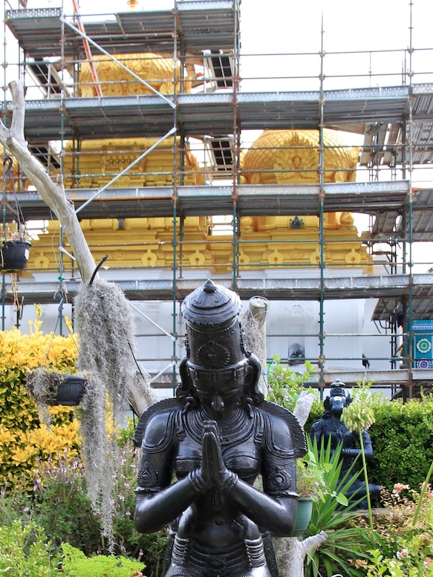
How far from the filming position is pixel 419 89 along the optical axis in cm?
1821

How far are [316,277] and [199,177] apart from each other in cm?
437

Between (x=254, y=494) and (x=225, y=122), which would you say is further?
(x=225, y=122)

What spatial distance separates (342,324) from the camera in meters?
20.0

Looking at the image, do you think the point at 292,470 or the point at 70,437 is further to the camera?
the point at 70,437

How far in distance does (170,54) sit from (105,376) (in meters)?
15.2

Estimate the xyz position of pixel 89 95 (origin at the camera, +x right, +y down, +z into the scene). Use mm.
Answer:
(-2815, -4284, 20350)

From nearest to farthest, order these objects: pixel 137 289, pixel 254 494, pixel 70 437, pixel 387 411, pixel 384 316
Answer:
pixel 254 494
pixel 70 437
pixel 387 411
pixel 137 289
pixel 384 316

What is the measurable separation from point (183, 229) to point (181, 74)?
10.8 ft

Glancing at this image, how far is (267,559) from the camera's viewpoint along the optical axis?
4.53 metres

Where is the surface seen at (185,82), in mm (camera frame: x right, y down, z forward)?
(-699, -4634, 20672)

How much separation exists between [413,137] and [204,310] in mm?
17455

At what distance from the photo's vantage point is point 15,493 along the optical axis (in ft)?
24.6

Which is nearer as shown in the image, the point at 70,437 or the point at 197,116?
the point at 70,437

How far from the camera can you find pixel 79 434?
24.1ft

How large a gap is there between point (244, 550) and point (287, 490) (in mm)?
347

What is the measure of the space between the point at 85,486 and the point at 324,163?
45.3ft

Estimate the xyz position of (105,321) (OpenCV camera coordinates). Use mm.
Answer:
(-878, 263, 7277)

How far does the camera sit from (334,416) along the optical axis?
9.34m

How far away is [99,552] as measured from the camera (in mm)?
6823

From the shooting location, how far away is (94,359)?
23.8 ft

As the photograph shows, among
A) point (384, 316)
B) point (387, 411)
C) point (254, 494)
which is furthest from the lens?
point (384, 316)

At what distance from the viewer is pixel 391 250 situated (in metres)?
21.8
